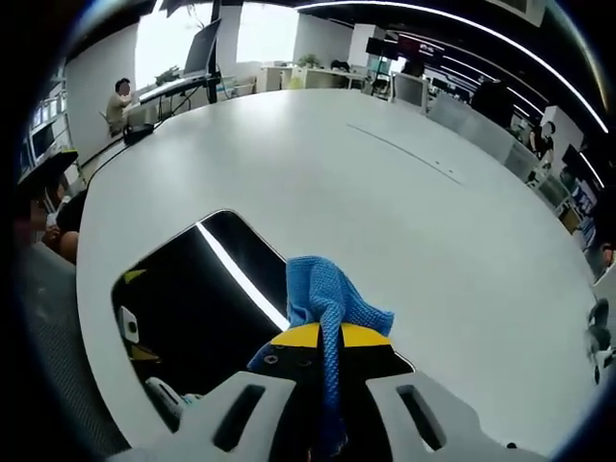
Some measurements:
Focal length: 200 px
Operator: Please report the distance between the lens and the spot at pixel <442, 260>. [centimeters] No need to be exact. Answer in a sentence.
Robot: Relative to the camera, the spot at pixel <442, 260> sits at a depth of 18 cm.
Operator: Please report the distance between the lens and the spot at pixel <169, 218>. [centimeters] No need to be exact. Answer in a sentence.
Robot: Relative to the camera, the spot at pixel <169, 218> sits at a depth of 17 cm.
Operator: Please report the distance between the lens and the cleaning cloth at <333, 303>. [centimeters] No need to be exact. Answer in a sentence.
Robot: Relative to the camera, the cleaning cloth at <333, 303> sits at a depth of 11 cm.
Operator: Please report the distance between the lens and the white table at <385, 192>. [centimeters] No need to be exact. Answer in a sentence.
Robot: Relative to the camera, the white table at <385, 192> sits at a depth of 25 cm.
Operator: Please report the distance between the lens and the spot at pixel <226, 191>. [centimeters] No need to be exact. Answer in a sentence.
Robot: Relative to the camera, the spot at pixel <226, 191> sits at a depth of 21 cm.
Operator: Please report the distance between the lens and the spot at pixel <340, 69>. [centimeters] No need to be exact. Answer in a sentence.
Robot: Relative to the camera, the spot at pixel <340, 69> sits at a depth of 323 cm.
